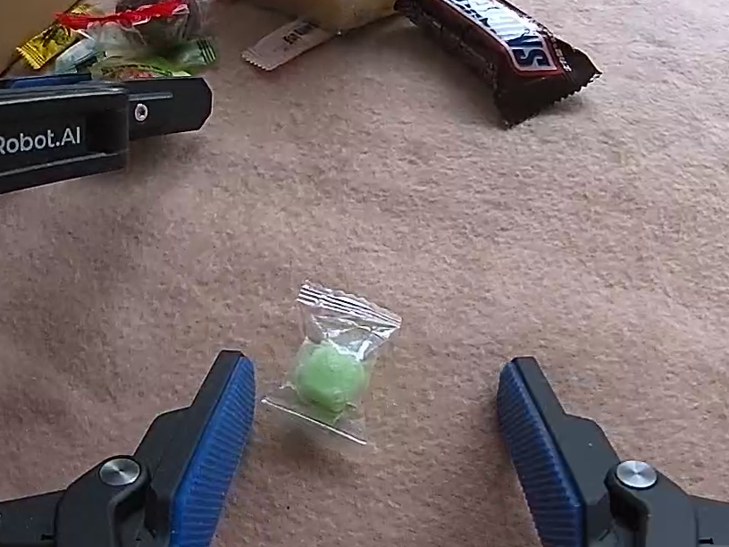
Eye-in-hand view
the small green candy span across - 1.6 cm
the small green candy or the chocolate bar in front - the small green candy
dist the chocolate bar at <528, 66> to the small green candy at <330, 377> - 12.3 cm
